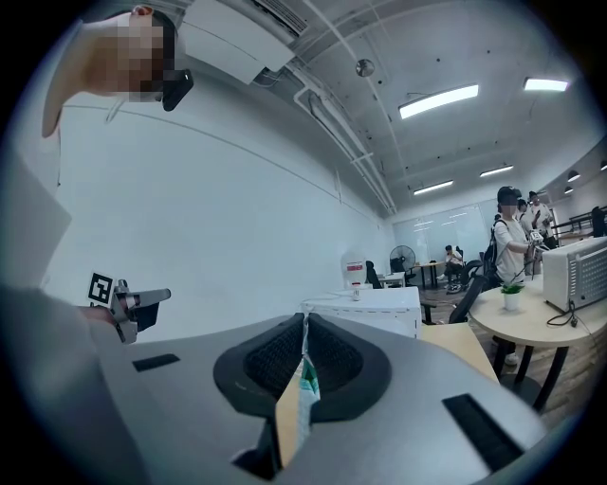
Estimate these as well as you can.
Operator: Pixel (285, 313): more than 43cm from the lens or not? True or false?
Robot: true
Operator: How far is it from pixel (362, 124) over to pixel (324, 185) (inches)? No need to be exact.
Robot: My estimate is 69in.
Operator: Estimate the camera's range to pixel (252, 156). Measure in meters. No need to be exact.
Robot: It's about 1.06m away.
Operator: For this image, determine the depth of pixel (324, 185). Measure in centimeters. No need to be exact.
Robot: It's roughly 193cm from the lens.
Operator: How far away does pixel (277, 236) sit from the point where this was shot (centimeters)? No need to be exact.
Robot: It's roughly 113cm from the lens.
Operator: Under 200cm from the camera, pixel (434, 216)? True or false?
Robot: false
